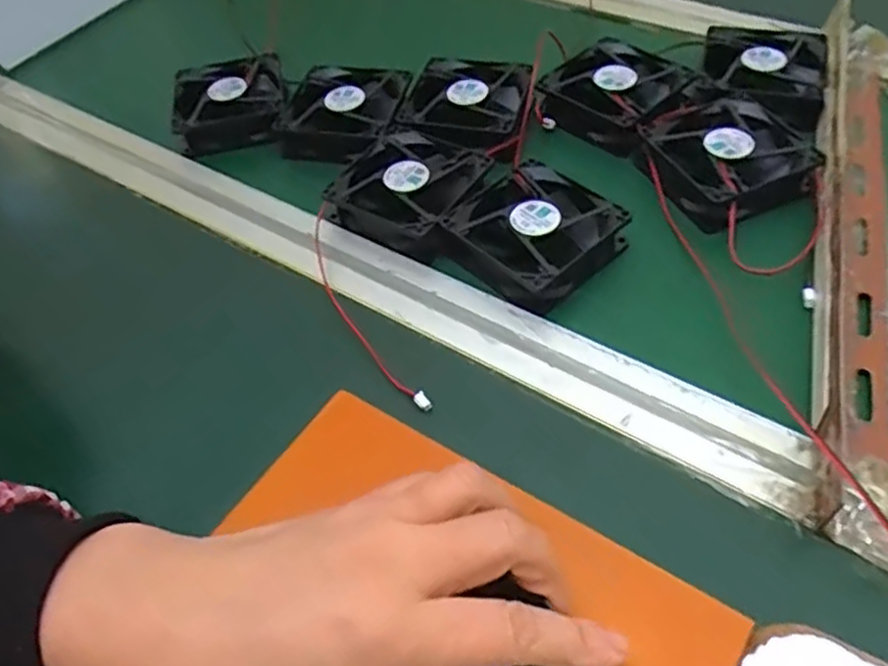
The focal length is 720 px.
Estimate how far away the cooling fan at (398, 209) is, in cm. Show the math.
Edges: (322, 196), (442, 252)
Actual size ≈ 8.3 cm
Size in pixels = √((442 - 322)² + (252 - 196)²) = 132 px
Depth = focal length · actual size / size in pixels = 720 · 8.3 / 132 = 45.3 cm
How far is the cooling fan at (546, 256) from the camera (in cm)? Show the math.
Edges: (440, 233), (630, 215)
Actual size ≈ 11.0 cm
Size in pixels = √((630 - 440)² + (233 - 215)²) = 191 px
Depth = focal length · actual size / size in pixels = 720 · 11.0 / 191 = 41.5 cm
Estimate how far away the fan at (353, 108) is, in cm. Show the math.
Edges: (281, 155), (411, 73)
Actual size ≈ 10.8 cm
Size in pixels = √((411 - 281)² + (155 - 73)²) = 154 px
Depth = focal length · actual size / size in pixels = 720 · 10.8 / 154 = 50.5 cm
